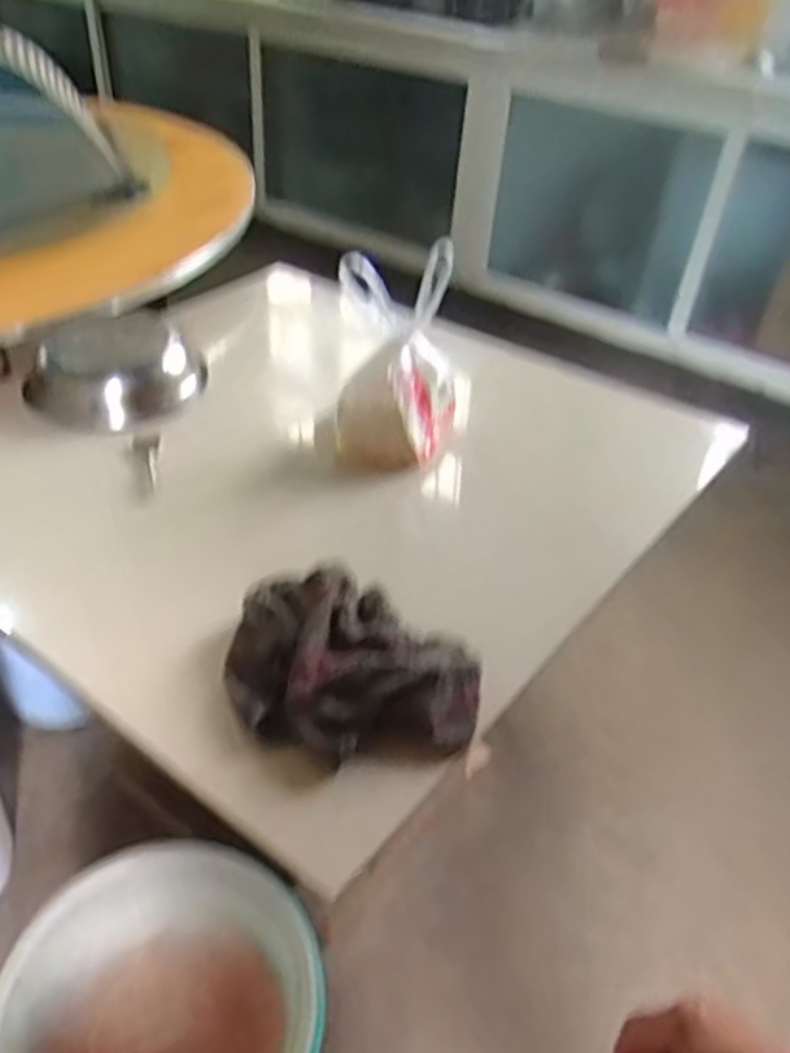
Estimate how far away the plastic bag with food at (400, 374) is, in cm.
97.2
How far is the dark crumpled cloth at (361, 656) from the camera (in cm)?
69.6
